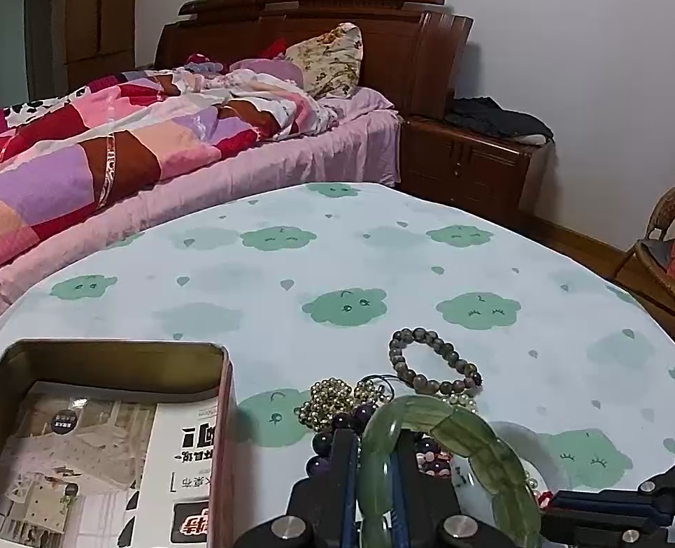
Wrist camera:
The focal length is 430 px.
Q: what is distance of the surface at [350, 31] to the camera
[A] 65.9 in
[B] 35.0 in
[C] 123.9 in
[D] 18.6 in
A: A
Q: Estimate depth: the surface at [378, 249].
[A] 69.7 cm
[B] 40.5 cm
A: B
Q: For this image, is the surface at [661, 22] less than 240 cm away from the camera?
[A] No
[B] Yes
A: B
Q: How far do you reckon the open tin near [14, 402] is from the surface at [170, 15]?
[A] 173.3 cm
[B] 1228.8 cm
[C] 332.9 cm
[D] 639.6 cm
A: C
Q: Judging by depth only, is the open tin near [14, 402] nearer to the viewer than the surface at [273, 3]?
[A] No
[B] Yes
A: B
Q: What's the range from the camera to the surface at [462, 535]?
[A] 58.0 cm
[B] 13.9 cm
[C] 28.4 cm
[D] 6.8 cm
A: D
